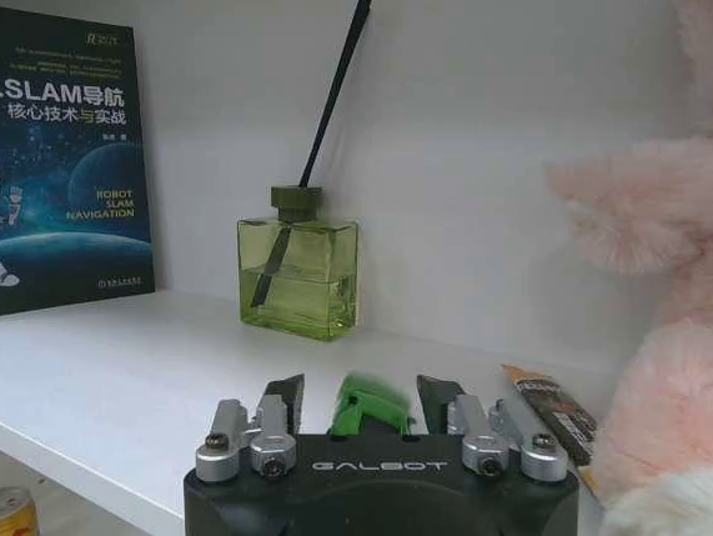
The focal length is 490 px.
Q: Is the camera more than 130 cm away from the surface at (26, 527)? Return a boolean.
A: False
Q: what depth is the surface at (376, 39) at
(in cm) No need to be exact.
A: 36
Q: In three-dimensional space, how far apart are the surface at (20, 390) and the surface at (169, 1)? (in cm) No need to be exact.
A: 36
